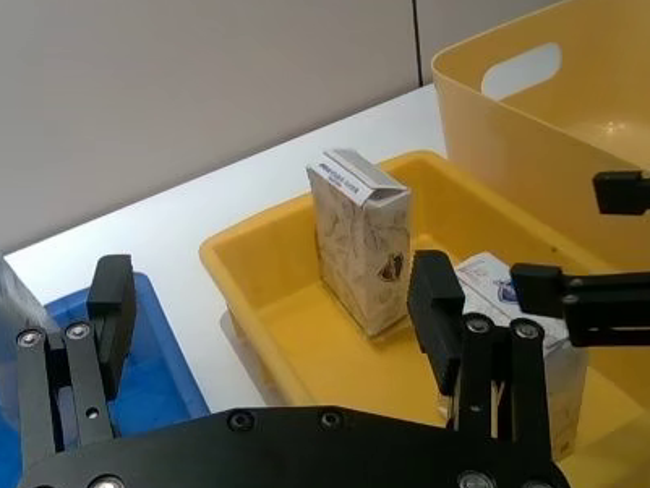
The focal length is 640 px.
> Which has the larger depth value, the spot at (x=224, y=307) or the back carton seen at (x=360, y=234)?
The spot at (x=224, y=307)
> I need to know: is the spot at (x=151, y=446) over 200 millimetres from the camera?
No
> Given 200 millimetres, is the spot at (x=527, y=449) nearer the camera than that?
Yes
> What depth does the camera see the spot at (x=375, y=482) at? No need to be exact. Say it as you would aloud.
One hundred thirteen millimetres
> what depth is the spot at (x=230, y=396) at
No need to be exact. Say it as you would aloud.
Three hundred ninety-four millimetres
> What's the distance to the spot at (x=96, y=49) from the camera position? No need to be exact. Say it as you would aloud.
Four hundred eighty-six millimetres
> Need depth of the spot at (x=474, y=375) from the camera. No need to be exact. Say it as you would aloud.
One hundred forty-nine millimetres
